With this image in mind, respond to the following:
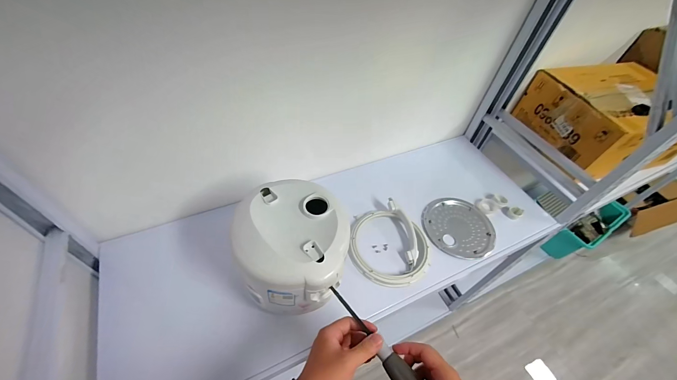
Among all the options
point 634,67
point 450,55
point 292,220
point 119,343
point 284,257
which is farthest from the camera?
point 634,67

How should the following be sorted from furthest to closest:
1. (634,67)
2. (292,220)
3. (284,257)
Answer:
(634,67) → (292,220) → (284,257)

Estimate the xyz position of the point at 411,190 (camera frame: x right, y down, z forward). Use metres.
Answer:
(0.311, 0.002, 1.226)

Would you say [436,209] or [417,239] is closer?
[417,239]

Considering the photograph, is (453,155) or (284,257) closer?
(284,257)

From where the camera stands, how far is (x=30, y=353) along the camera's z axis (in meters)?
0.435

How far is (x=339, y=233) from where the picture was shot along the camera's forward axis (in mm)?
472

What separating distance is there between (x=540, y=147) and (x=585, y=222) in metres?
1.143

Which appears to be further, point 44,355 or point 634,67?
point 634,67

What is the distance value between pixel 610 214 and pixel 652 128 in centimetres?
155.1

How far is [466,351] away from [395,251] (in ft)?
3.980

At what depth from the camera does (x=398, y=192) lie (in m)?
1.249

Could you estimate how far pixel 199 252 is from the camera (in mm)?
666

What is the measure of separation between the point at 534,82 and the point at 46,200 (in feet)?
4.400

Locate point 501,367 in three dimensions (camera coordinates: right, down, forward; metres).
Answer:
(0.835, 0.909, 1.466)

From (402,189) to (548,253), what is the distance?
115.6cm

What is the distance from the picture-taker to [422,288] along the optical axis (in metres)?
0.680

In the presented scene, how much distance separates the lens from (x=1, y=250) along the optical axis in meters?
0.474

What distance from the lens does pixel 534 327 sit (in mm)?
1688

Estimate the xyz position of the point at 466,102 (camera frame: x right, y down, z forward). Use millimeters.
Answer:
(407, -278, 913)

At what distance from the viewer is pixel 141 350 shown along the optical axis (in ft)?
1.781

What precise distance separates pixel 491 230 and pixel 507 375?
1.173m

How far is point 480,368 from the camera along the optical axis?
148.6cm
